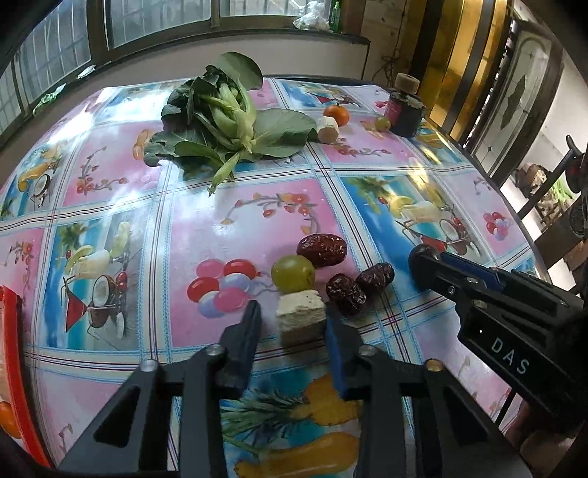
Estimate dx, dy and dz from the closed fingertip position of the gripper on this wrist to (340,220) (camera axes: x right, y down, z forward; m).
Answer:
(0.036, -0.056, 0.033)

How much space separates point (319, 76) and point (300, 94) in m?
0.171

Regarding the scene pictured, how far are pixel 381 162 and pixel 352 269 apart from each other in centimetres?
13.8

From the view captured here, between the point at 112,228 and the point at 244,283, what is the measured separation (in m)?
0.125

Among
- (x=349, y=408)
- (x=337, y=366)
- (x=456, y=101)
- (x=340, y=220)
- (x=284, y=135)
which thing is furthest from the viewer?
(x=456, y=101)

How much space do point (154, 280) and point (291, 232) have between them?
3.84 inches

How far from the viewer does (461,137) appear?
3.350 ft

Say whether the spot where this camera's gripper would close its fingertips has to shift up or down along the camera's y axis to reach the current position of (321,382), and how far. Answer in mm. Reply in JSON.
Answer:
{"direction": "down", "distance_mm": 36}

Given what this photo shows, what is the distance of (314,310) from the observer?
0.102 m

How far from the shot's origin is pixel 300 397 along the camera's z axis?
3.88 inches

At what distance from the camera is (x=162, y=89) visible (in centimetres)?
24.2

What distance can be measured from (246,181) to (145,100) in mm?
234

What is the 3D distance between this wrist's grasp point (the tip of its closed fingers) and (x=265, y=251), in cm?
3.9

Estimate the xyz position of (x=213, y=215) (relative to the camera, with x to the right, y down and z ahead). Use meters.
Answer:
(-0.057, -0.024, 0.156)

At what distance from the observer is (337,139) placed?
23.0 centimetres

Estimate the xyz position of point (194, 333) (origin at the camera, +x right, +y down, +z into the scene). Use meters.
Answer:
(-0.054, 0.047, 0.111)

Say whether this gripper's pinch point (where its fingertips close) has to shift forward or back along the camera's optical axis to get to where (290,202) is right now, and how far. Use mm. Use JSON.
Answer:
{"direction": "forward", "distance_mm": 38}

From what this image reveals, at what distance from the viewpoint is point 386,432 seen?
39 millimetres

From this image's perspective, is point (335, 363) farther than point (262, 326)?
No

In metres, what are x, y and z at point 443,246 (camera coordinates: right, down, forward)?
(0.126, -0.001, 0.158)

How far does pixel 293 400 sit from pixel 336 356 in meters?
0.045

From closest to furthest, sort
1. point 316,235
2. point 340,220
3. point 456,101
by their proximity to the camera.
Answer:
point 316,235
point 340,220
point 456,101

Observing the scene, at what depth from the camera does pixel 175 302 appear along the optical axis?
0.120 metres

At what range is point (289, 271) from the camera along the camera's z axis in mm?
120

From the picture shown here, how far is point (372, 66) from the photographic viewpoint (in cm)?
85.8

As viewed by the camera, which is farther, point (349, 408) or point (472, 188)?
point (472, 188)

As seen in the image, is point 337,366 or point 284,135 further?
point 284,135
